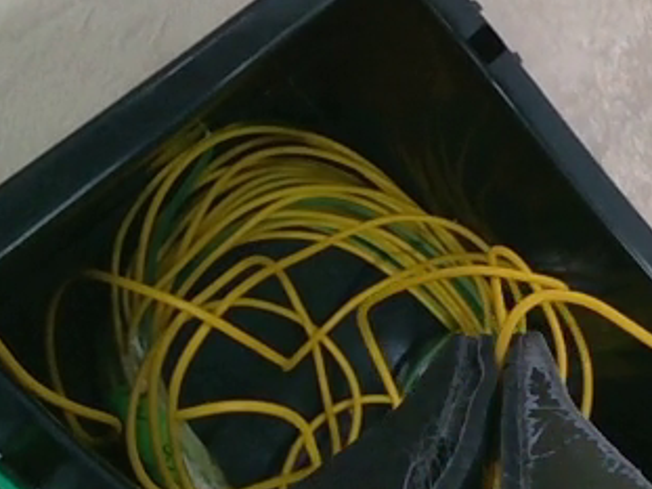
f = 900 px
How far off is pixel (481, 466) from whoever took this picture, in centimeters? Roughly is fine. around 9 cm
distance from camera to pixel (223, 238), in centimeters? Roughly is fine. around 23 cm
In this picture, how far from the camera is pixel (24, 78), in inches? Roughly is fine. around 9 in
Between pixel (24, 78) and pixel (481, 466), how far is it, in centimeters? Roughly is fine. around 18 cm
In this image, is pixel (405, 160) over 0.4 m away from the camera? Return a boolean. false
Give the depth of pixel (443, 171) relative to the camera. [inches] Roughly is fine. around 9 in
